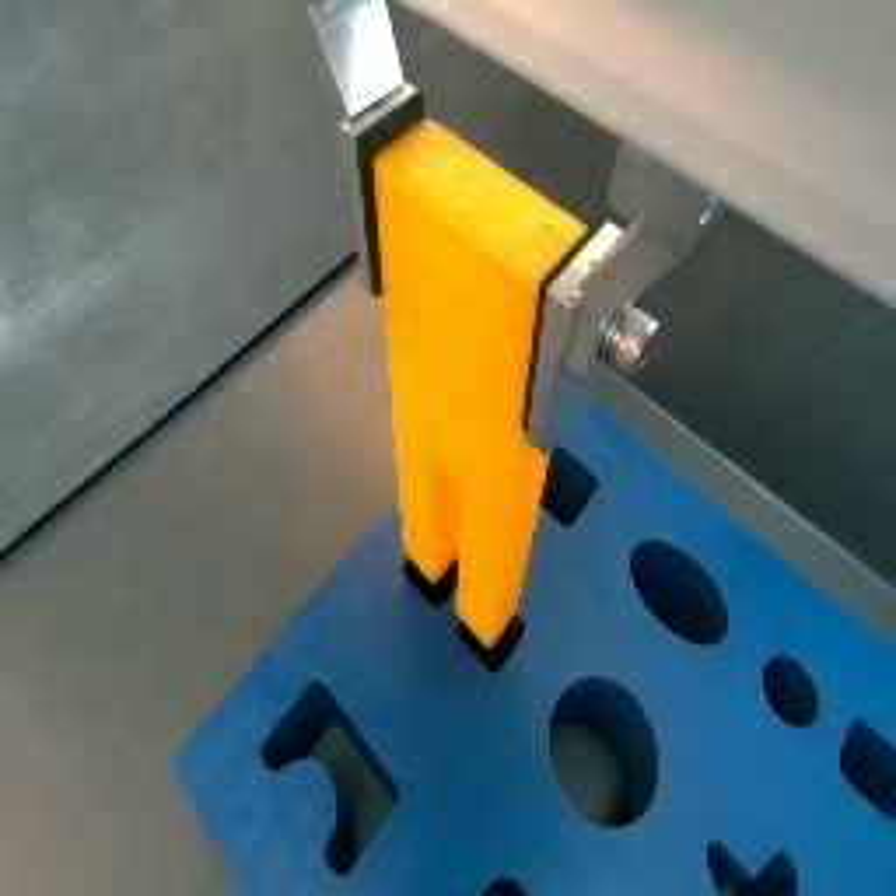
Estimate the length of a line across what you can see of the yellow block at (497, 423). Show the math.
True size ≈ 14.7 cm
Edges: (481, 155), (510, 627)
Size in the image = √((510 − 481)² + (627 − 155)²) = 473 px
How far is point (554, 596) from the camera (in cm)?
24.1
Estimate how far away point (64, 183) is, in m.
0.32
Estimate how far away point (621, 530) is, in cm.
25.7
